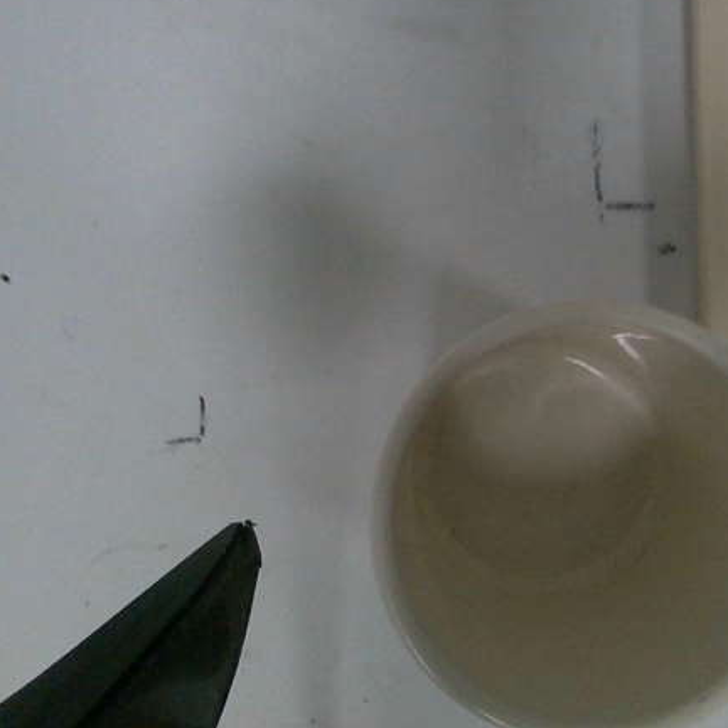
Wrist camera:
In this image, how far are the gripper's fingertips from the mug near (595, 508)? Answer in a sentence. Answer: The gap from the gripper tips to the mug near (595, 508) is around 12.2cm.
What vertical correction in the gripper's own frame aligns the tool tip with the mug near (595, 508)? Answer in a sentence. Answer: For the arm to point straight at the mug near (595, 508), its up/down shift in the gripper's own frame is 7.6cm down.
